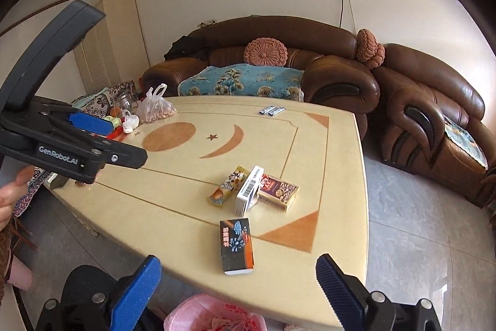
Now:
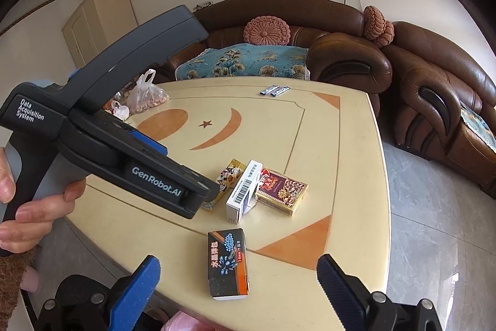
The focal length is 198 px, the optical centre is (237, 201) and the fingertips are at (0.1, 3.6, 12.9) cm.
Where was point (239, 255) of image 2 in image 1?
[246, 237]
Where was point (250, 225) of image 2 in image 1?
[253, 217]
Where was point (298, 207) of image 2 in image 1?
[291, 204]
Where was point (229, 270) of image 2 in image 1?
[239, 248]
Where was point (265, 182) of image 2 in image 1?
[264, 184]
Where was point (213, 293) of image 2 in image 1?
[224, 268]
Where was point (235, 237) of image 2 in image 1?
[242, 223]
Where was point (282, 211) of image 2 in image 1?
[279, 206]
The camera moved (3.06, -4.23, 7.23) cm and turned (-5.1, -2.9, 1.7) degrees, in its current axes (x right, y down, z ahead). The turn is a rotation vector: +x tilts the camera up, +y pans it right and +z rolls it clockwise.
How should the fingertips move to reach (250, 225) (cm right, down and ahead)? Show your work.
Match in image 1: (253, 217)
Lens distortion: small
With the camera's turn undone = (253, 217) rotated by (5.1, 2.9, -1.7) degrees = (263, 199)
Parallax in y = 199 - 225 = -26 px
Pixels from centre = 199 - 201 = -2 px
Depth = (focal length × move down - pixels from centre × move ahead) / parallax = (198 × (-4.23) - (-2) × 7.23) / (-26) = (-837.54 - (-14.46)) / (-26) = -823.08 / (-26) = 31.7 cm
Right of the camera ≈ 2.0 cm
Down from the camera ≈ 4.0 cm
From the fingertips = (right, down, depth) - fingertips = (2.0, 4.0, 31.7) - (0.1, 3.6, 12.9) = (1.9, 0.4, 18.8) cm
If I closed now, would that point be between the fingertips? no
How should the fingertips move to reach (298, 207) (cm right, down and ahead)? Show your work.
Match in image 1: (291, 204)
Lens distortion: small
With the camera's turn undone = (291, 204) rotated by (5.1, 2.9, -1.7) degrees = (302, 184)
Parallax in y = 184 - 207 = -23 px
Pixels from centre = 184 - 201 = -17 px
Depth = (focal length × move down - pixels from centre × move ahead) / parallax = (198 × (-4.23) - (-17) × 7.23) / (-23) = (-837.54 - (-122.91)) / (-23) = -714.63 / (-23) = 31.1 cm
Right of the camera ≈ 9.8 cm
Down from the camera ≈ 1.1 cm
From the fingertips = (right, down, depth) - fingertips = (9.8, 1.1, 31.1) - (0.1, 3.6, 12.9) = (9.7, -2.5, 18.2) cm
If I closed now, would that point be between the fingertips? no
